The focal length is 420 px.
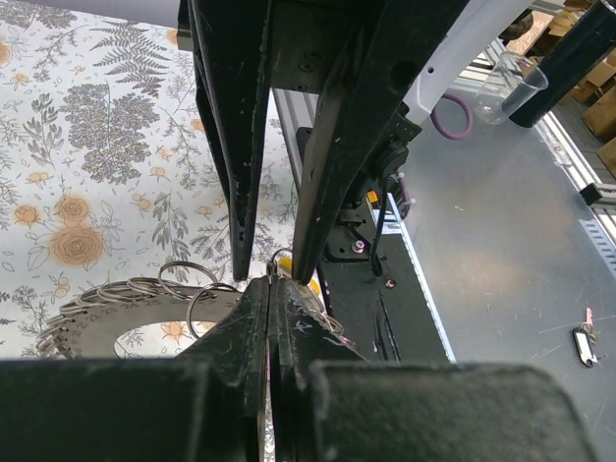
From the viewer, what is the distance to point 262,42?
10.6 cm

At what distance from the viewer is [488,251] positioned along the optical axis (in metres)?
0.57

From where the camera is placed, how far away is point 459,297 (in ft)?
1.65

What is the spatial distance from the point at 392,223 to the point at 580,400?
0.925ft

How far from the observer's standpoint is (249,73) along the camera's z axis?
0.11 metres

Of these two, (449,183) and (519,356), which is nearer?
(519,356)

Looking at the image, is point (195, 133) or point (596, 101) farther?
point (596, 101)

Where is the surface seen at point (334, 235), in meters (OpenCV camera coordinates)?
(0.029, 0.005, 0.477)

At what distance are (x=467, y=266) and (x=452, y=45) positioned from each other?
0.27 meters

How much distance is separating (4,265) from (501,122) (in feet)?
2.54

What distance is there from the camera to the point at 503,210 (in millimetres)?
626

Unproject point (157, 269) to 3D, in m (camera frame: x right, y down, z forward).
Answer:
(-0.142, 0.037, 0.390)

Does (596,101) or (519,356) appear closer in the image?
(519,356)

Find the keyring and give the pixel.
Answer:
[119,318]

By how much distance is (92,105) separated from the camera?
1.543 feet

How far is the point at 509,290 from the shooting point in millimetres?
538

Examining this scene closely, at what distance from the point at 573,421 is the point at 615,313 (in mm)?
687

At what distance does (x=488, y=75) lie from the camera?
855mm
